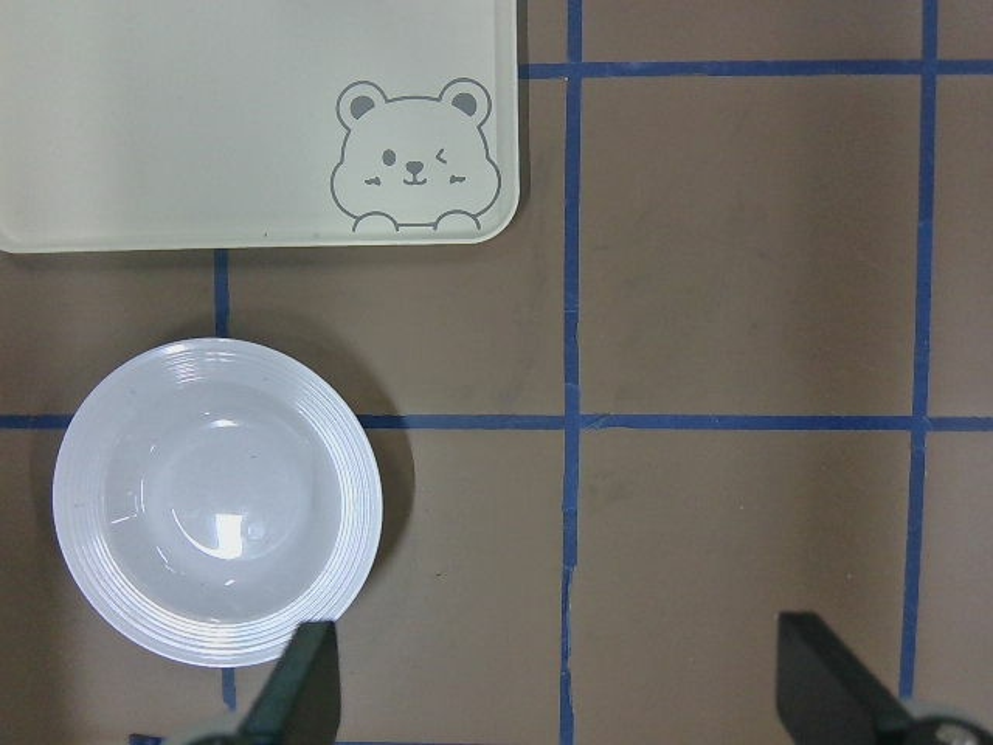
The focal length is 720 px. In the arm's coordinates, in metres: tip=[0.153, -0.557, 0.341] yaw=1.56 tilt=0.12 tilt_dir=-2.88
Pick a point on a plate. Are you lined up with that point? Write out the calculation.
Plate: at (219, 492)
Going straight down, the gripper lands at: (535, 455)
Error right in the picture: about -0.222 m
Error up in the picture: about -0.021 m
Picture right, in the arm's axes = (cos(yaw), sin(yaw)) = (cos(1.56), sin(1.56)) = (0.011, 1.000)
Picture up, in the arm's axes = (-sin(yaw), cos(yaw)) = (-1.000, 0.011)
Move = error right * picture right + error up * picture up = -0.222 * (0.011, 1.000) + (-0.021) * (-1.000, 0.011) = (0.019, -0.222) m
Target = tip + move = (0.153, -0.557) + (0.019, -0.222) = (0.172, -0.779) m
Length of the move = sqrt(0.019^2 + (-0.222)^2) = 0.223 m
Lined up (within 0.02 m)? 0.223 >= 0.02, so no
